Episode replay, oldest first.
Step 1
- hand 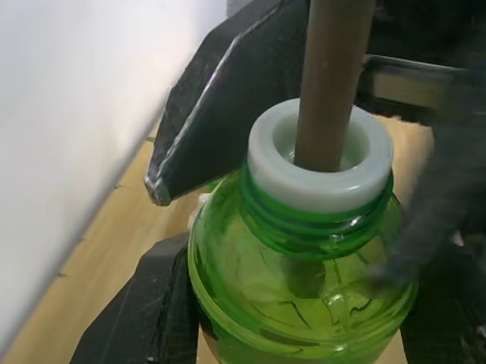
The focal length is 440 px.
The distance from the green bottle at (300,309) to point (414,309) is 0.023 m.
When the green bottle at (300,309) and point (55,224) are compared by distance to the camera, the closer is the green bottle at (300,309).
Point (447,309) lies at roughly 0.065 m from the camera.
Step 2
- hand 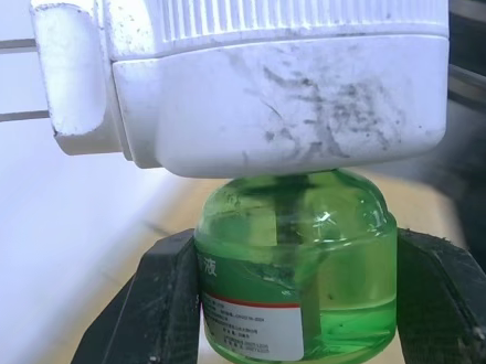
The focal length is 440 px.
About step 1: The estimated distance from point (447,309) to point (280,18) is 0.061 m.
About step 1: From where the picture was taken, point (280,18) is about 0.088 m away.
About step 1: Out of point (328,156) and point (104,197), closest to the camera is point (328,156).
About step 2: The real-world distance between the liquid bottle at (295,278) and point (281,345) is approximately 0.013 m.
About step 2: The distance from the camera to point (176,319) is 0.067 m.
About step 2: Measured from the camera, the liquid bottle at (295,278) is 0.073 m away.
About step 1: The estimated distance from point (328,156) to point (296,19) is 0.042 m.
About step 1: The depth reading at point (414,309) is 0.074 m.
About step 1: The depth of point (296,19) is 0.092 m.
